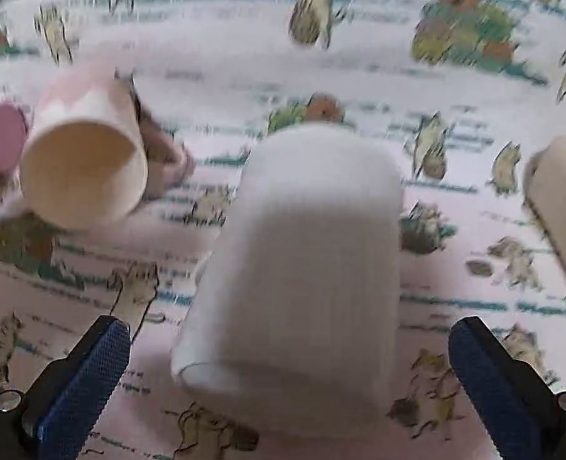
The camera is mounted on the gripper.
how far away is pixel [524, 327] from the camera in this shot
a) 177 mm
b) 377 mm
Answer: a)
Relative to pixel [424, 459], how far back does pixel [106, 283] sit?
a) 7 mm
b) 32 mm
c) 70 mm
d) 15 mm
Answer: c)
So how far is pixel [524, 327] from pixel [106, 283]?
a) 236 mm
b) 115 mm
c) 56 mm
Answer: a)
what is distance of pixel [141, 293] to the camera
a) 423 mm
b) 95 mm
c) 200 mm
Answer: c)
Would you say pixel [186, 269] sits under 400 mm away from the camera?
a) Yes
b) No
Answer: a)
